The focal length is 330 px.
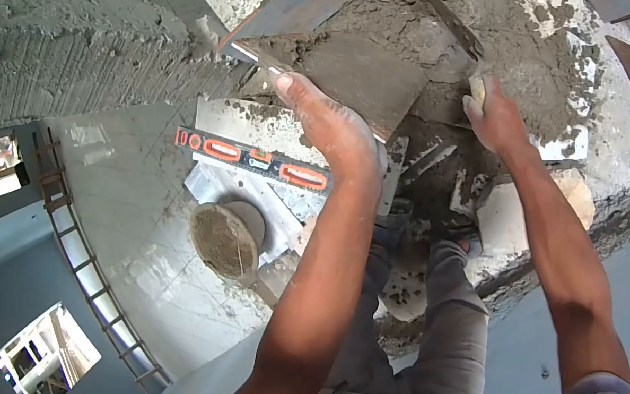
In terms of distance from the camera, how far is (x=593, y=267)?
0.811ft

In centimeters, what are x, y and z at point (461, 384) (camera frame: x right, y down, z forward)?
(24.8, 34.9, 48.2)

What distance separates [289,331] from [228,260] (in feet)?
2.812

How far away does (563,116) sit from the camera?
541mm

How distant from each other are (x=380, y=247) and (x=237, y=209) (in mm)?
477

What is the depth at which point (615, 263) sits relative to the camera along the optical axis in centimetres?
56.8

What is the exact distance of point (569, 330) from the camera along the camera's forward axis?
237 mm

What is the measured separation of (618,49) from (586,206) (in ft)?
1.605

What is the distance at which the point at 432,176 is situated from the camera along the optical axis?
0.918 m

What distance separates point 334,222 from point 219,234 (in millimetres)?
939

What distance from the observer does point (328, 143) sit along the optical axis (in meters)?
0.268

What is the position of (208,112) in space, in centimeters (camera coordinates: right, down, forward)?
(-31.9, -24.0, 90.0)

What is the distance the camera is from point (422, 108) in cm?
62.9

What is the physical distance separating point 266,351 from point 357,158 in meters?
0.212

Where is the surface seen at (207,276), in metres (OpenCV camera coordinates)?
(-1.162, 0.819, 3.253)

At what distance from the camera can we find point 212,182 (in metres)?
1.176

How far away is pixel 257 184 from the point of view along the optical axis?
1.095 meters

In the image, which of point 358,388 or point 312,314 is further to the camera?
point 358,388

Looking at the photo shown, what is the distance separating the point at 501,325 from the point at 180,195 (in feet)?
10.296
